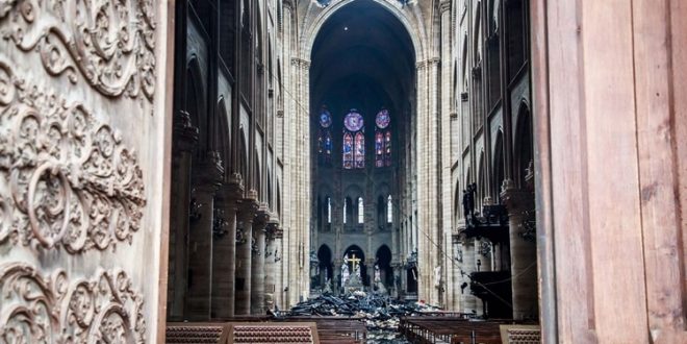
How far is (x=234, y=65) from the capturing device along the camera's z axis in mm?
22453

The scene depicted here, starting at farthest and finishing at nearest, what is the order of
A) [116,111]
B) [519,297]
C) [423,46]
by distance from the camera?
[423,46] > [519,297] > [116,111]

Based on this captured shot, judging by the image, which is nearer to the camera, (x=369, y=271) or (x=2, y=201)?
(x=2, y=201)

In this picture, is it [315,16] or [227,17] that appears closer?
[227,17]

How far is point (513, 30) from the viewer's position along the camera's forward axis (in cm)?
2156

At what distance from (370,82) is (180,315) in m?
51.0

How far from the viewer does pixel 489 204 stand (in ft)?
83.4

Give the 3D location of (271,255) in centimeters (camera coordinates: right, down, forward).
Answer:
(-334, 387, 3450)

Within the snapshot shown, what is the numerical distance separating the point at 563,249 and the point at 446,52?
35085mm

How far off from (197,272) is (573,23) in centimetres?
1556

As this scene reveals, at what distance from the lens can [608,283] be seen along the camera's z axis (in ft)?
13.8

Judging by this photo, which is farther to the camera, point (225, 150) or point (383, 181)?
point (383, 181)

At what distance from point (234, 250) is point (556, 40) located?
59.5ft

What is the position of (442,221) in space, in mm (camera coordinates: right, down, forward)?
(5419, 2695, 40688)

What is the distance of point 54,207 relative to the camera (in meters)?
3.33

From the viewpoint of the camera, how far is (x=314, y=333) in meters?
8.94

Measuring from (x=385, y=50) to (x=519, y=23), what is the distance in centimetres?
3396

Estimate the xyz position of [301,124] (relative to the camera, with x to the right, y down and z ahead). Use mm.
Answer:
(-2423, -2722, 42906)

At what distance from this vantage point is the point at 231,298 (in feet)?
72.4

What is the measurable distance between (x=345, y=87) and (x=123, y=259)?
62.8 meters

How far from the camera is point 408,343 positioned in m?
23.1

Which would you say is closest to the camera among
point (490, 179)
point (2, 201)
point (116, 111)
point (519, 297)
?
point (2, 201)

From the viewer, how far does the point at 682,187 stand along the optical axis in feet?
13.8
